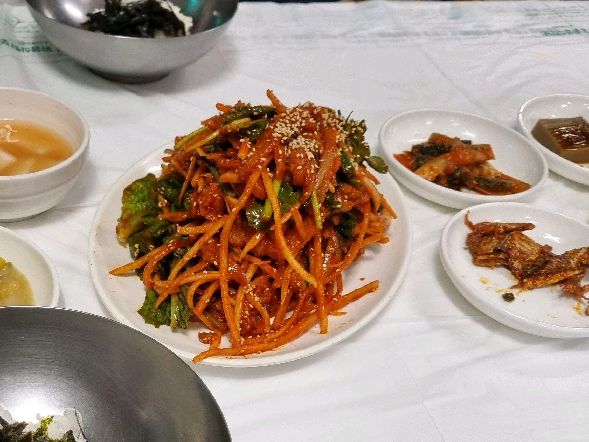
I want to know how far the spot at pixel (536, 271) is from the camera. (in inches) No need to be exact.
24 inches
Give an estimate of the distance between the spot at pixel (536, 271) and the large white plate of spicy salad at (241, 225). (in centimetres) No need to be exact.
23 centimetres
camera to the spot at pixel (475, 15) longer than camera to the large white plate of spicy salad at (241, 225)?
yes
